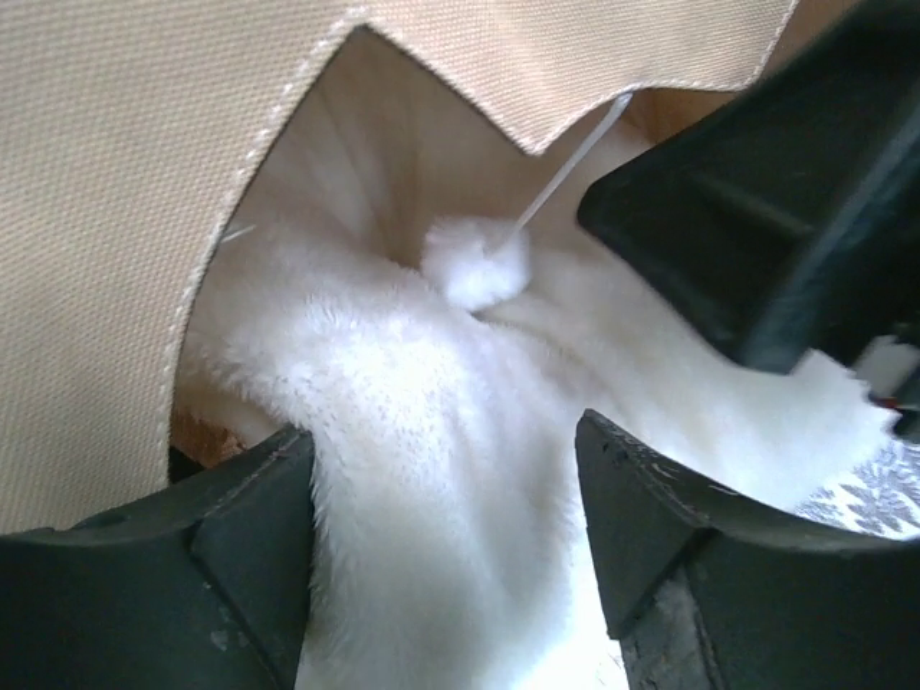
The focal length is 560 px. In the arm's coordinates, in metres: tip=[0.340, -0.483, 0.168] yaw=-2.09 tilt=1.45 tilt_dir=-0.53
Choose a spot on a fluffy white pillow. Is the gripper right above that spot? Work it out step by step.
Fluffy white pillow: at (417, 388)
Where the gripper would land: (454, 423)
Gap right in the image ≈ -0.011 m
Gap up in the image ≈ 0.003 m
Image right, in the arm's axes = (cos(yaw), sin(yaw)) = (cos(-2.09), sin(-2.09)) = (-0.496, -0.868)
Image up, in the arm's axes = (-sin(yaw), cos(yaw)) = (0.868, -0.496)
Move = gap right × image right + gap up × image up = -0.011 × (-0.496, -0.868) + 0.003 × (0.868, -0.496) = (0.008, 0.008) m
New position = tip + move = (0.340, -0.483) + (0.008, 0.008) = (0.348, -0.475) m
Length of the move = √(0.008² + 0.008²) = 0.011 m
Lined up (within 0.02 m)? 0.011 < 0.02, so yes
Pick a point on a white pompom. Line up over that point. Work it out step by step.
White pompom: at (475, 263)
Where the gripper would land: (454, 423)
Gap right in the image ≈ 0.007 m
Gap up in the image ≈ 0.067 m
Image right, in the arm's axes = (cos(yaw), sin(yaw)) = (cos(-2.09), sin(-2.09)) = (-0.496, -0.868)
Image up, in the arm's axes = (-sin(yaw), cos(yaw)) = (0.868, -0.496)
Move = gap right × image right + gap up × image up = 0.007 × (-0.496, -0.868) + 0.067 × (0.868, -0.496) = (0.055, -0.039) m
New position = tip + move = (0.340, -0.483) + (0.055, -0.039) = (0.395, -0.522) m
Length of the move = √(0.055² + (-0.039)²) = 0.067 m
Lined up already (within 0.02 m)? 0.067 ≥ 0.02, so no
